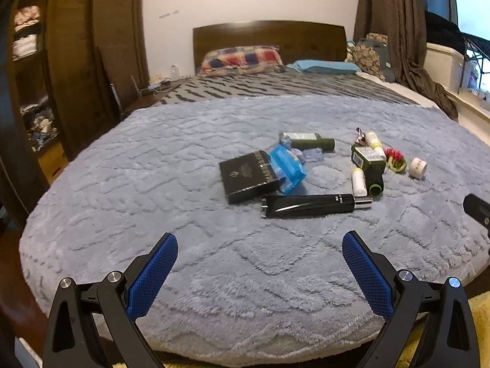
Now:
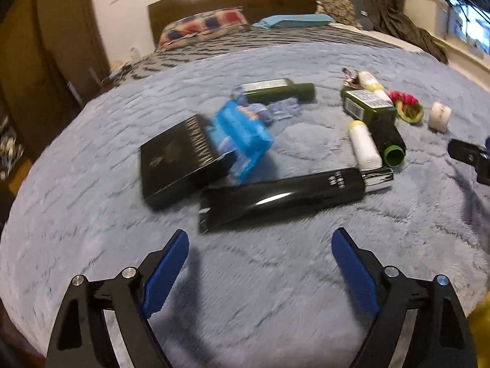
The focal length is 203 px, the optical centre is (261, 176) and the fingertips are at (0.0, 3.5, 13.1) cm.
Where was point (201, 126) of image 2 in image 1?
[264, 159]
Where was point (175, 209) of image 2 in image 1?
[244, 204]
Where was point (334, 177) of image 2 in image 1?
[338, 197]
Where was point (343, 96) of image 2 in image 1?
[352, 150]
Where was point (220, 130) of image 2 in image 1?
[274, 162]
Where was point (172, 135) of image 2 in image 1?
[244, 160]
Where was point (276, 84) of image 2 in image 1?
[309, 137]
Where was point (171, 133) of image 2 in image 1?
[243, 159]
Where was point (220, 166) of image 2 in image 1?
[276, 184]
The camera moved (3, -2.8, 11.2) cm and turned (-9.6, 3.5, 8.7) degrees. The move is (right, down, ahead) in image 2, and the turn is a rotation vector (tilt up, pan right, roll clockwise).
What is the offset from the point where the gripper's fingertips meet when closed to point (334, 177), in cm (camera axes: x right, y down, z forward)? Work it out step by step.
Match in image 1: (338, 197)
Lens distortion: small
Corrected for the turn = (338, 197) rotated by (9.6, -3.5, -8.7) degrees = (324, 152)
Shift in y = 152 - 177 = -25 px
Pixels from centre = 152 - 176 = -24 px
Depth = (focal length · move down - pixels from centre · move ahead) / shift = (203 · (-2.8) - (-24) · 11.2) / (-25) = (-568.4 - (-268.8)) / (-25) = -299.6 / (-25) = 12.0 cm
Right of the camera ≈ 4.5 cm
Down from the camera ≈ 0.1 cm
Offset = (right, down, depth) - fingertips = (4.5, 0.1, 12.0) - (0.0, 3.5, 13.1) = (4.5, -3.4, -1.1) cm
Would closing now pinch that exact spot? no
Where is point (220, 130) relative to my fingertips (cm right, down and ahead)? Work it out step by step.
Match in image 1: (274, 162)
Lens distortion: small
Corrected for the turn = (274, 162) rotated by (9.6, -3.5, -8.7) degrees = (257, 126)
Shift in x = 257 - 220 = 37 px
Pixels from centre = 257 - 261 = -4 px
Depth = (focal length · move right - pixels from centre · move ahead) / shift = (203 · 3 - (-4) · 11.2) / 37 = (609 - (-44.8)) / 37 = 653.8 / 37 = 17.7 cm
Right of the camera ≈ -3.7 cm
Down from the camera ≈ -4.2 cm
Offset = (right, down, depth) - fingertips = (-3.7, -4.2, 17.7) - (0.0, 3.5, 13.1) = (-3.7, -7.7, 4.6) cm
Would closing now pinch that exact spot? no
